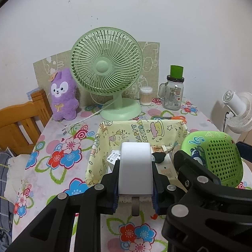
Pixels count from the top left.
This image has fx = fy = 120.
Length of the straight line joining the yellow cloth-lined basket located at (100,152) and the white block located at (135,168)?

The distance is about 6 inches.

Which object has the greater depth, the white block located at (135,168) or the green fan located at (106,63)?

The green fan is further away.

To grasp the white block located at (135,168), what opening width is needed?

It measures about 1 inch.

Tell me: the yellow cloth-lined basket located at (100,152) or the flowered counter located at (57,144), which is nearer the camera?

Looks like the yellow cloth-lined basket.

